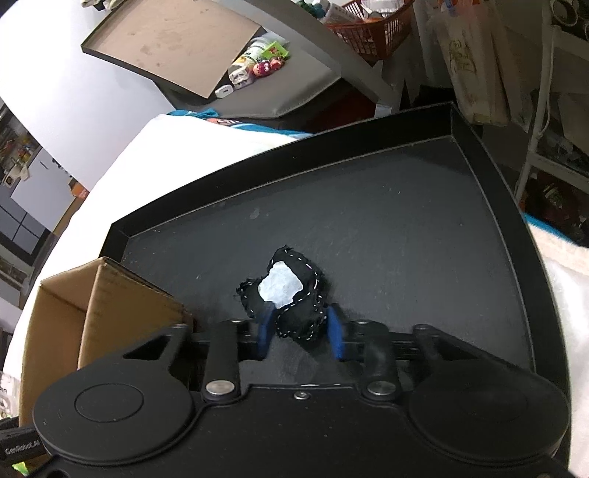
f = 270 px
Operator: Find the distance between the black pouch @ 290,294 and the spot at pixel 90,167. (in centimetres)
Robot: roughly 162.2 cm
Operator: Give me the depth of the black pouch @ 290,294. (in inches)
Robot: roughly 6.2 in
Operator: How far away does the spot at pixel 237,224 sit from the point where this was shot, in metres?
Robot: roughly 0.246 m
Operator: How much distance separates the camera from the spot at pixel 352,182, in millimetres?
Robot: roughly 217 mm
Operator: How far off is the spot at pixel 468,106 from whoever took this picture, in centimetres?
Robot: roughly 38.4 cm
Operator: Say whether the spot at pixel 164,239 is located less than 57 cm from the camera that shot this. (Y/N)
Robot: Y
